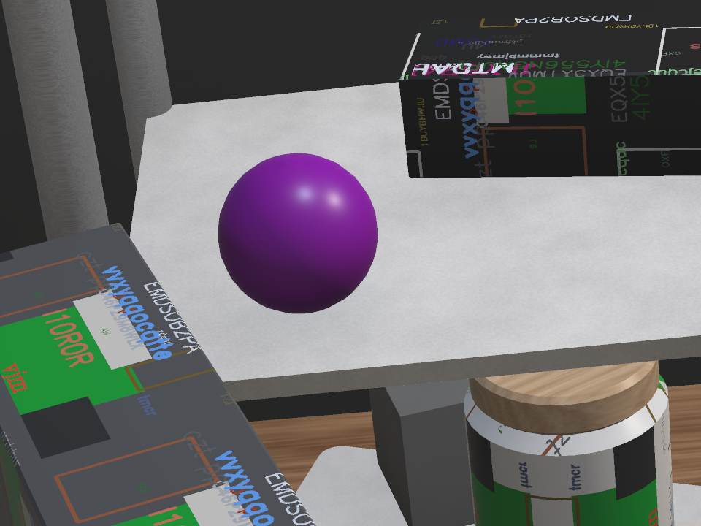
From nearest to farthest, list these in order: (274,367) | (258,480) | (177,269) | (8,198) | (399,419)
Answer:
(258,480)
(274,367)
(177,269)
(399,419)
(8,198)

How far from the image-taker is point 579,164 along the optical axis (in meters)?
0.746

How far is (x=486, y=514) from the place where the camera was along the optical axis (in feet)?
2.637

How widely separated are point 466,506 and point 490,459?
150 mm

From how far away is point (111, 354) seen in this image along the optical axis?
1.816ft

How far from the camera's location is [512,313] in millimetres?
678

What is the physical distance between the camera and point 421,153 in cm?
75.4

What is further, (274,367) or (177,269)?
(177,269)

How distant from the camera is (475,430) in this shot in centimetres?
79.0

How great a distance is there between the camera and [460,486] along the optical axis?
0.929m

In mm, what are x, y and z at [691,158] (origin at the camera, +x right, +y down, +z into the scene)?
(107, -33, 738)

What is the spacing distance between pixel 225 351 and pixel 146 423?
5.98 inches

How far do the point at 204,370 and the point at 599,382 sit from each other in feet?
0.839

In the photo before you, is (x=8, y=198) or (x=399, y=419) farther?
(x=8, y=198)

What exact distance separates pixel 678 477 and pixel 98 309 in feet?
1.434

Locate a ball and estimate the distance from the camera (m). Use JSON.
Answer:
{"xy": [297, 233], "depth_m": 0.662}

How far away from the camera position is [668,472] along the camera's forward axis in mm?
801

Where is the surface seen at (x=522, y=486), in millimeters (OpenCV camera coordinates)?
(57, 75, 783)
